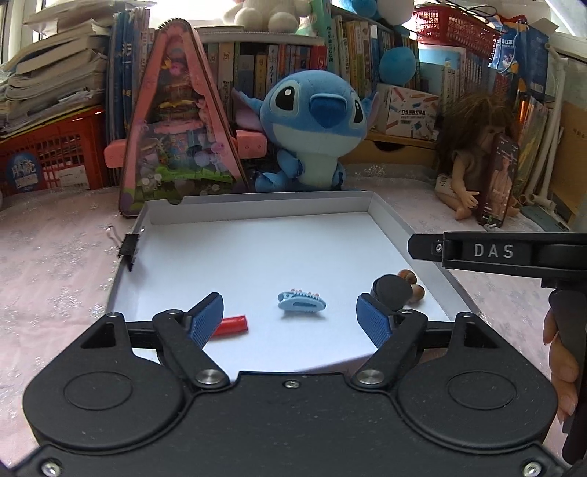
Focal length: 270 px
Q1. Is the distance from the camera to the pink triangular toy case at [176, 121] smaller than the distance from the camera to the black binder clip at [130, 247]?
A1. No.

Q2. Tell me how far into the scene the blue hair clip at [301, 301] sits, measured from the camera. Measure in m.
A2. Roughly 0.222 metres.

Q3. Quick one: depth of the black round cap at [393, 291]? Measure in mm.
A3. Roughly 221 millimetres.

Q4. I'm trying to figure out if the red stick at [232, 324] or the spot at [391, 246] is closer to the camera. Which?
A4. The red stick at [232, 324].

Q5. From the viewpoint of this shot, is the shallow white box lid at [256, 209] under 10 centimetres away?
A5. No.

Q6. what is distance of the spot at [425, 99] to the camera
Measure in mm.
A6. Roughly 447 millimetres.

